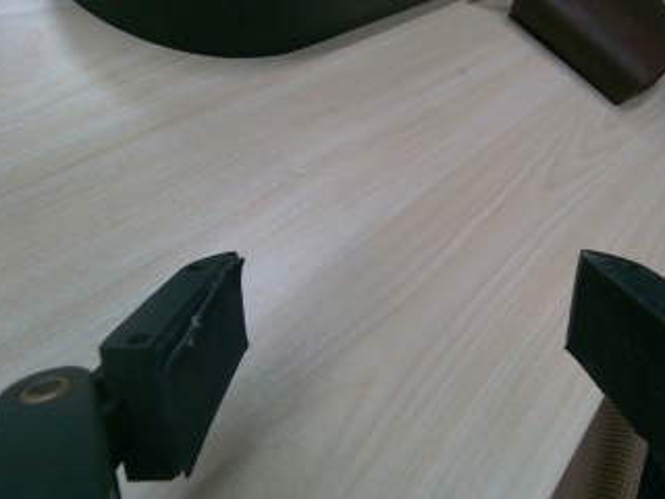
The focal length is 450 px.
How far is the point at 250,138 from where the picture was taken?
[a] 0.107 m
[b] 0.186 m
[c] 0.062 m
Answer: [b] 0.186 m
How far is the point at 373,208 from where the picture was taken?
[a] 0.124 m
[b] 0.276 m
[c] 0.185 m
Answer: [c] 0.185 m
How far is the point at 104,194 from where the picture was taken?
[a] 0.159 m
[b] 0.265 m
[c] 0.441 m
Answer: [a] 0.159 m
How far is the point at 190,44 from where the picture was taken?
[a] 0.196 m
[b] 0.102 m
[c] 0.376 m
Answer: [a] 0.196 m
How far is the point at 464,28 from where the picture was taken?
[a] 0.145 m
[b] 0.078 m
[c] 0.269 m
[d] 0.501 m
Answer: [c] 0.269 m
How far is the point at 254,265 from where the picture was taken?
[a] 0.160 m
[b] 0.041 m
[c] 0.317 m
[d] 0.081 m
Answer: [a] 0.160 m
